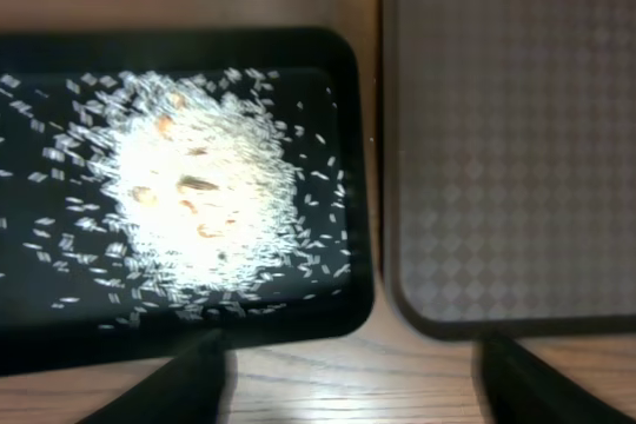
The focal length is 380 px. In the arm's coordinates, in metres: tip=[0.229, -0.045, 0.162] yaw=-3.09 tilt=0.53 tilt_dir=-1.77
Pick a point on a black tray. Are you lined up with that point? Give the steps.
Black tray: pixel (60, 337)
Going straight down, the gripper lands at: (313, 274)
Offset right in the picture ≈ -0.160 m
Offset up in the picture ≈ -0.040 m
Picture right, in the arm's axes = (cos(yaw), sin(yaw)) = (cos(-3.09), sin(-3.09)) = (-0.999, -0.052)
Picture up, in the arm's axes = (-sin(yaw), cos(yaw)) = (0.052, -0.999)
Move = offset right × picture right + offset up × picture up = -0.160 × (-0.999, -0.052) + (-0.040) × (0.052, -0.999) = (0.158, 0.048) m
Goal = tip + move = (0.229, -0.045) + (0.158, 0.048) = (0.387, 0.003) m
Length of the move = √(0.158² + 0.048²) = 0.165 m
Lined up (within 0.02 m)? 0.165 ≥ 0.02, so no
